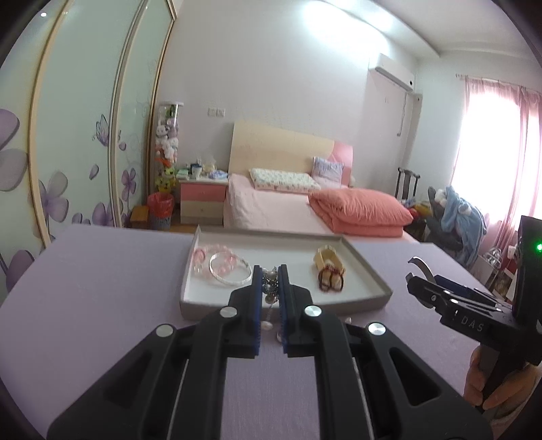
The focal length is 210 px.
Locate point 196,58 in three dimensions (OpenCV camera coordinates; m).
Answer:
(-0.743, -1.652, 1.524)

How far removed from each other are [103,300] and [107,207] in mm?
1245

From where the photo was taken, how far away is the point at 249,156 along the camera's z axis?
206.0 centimetres

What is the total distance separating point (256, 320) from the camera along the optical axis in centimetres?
7.2

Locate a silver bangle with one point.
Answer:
(230, 272)

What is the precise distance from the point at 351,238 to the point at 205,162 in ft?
5.223

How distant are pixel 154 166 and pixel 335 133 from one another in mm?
2043

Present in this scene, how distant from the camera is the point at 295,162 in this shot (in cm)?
220.4

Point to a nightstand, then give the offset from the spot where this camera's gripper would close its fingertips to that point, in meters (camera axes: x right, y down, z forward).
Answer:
[202, 198], offset (-0.623, -0.244, 1.711)

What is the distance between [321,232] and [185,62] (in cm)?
205.6

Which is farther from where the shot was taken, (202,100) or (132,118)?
(202,100)

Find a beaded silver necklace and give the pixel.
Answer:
[270,287]

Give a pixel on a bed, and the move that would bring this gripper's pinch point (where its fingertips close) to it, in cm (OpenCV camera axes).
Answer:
(305, 206), offset (27.3, -14.5, 147.5)

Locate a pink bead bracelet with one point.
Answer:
(199,254)

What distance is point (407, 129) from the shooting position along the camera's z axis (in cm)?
245.7

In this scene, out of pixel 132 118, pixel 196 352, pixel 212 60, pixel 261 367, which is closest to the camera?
pixel 196 352

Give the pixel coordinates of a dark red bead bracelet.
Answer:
(330, 283)

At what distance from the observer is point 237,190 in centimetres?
168.9

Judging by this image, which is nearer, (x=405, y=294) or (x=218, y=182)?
(x=405, y=294)

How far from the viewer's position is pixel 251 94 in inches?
72.86

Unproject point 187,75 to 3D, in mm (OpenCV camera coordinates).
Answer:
(-835, -1464, 1585)

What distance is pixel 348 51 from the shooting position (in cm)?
179.9

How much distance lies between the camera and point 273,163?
2151 mm
